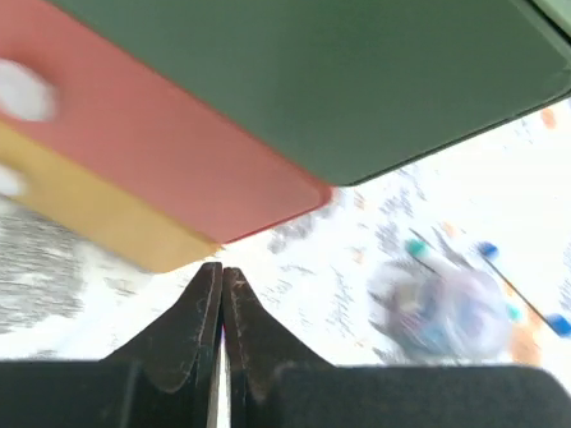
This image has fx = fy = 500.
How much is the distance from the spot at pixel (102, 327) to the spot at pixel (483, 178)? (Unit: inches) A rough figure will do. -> About 15 in.
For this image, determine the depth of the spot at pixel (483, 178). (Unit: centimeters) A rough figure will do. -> Somewhere near 48 cm.
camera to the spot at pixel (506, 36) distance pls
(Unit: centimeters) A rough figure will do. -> 11 cm or so.
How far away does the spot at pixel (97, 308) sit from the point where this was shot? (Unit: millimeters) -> Its depth is about 243 mm.
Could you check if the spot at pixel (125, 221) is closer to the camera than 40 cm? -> Yes.
